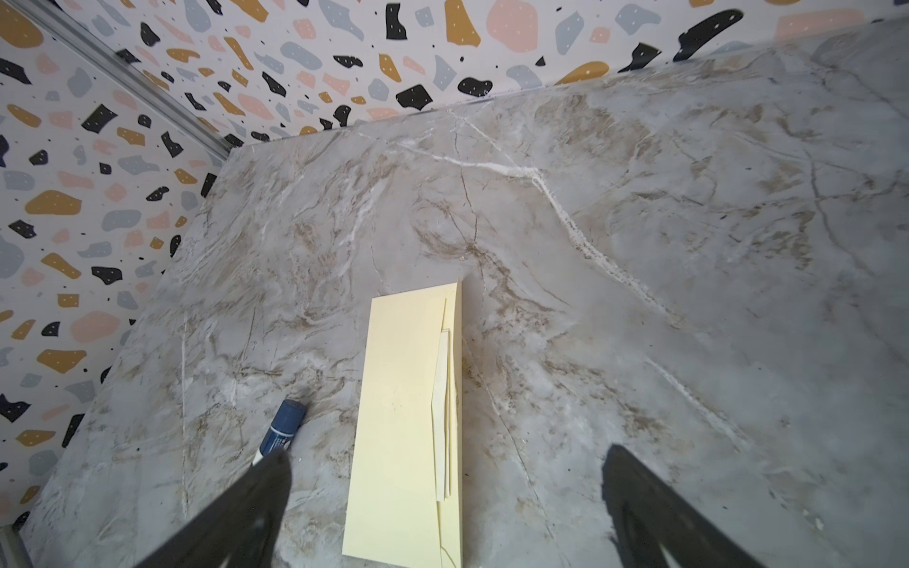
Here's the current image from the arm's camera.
Q: Give me the side offset to the blue-and-white glue stick, measured from the fingertips.
A: right: 6.3 inches B: left: 6.3 inches
A: B
Q: For this image, determine the depth of the blue-and-white glue stick.
A: 26.7 inches B: 12.8 inches
A: B
